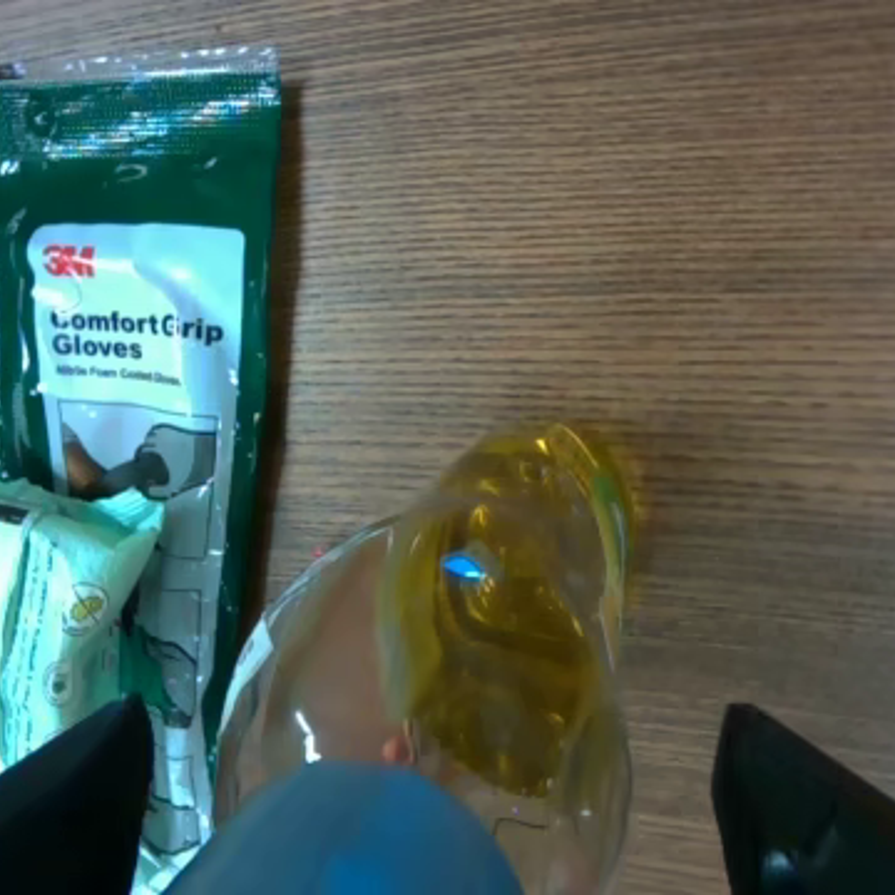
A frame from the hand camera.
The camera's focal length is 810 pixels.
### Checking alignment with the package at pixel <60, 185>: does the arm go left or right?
For the package at pixel <60, 185>, it's left.

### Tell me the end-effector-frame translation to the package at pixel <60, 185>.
It's 10.1 cm left, 4.5 cm up and 15.2 cm forward in the gripper's frame.

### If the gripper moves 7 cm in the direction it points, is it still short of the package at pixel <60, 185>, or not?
yep

